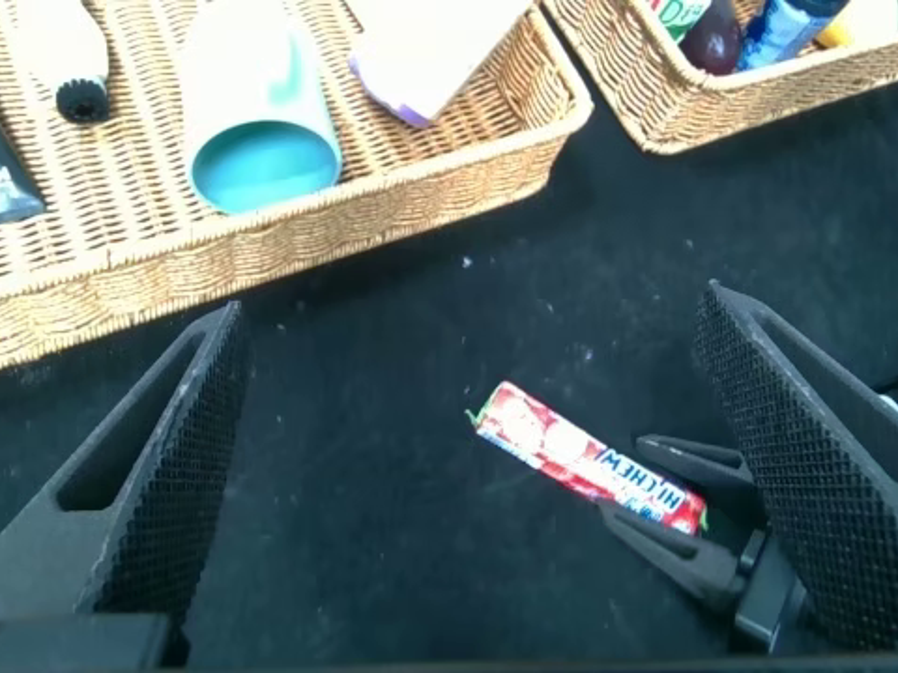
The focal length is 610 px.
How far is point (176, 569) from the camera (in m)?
0.09
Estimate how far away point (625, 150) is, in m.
0.42
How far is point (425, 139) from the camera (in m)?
0.39
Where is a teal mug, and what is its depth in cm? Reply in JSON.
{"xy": [262, 176], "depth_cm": 32.4}
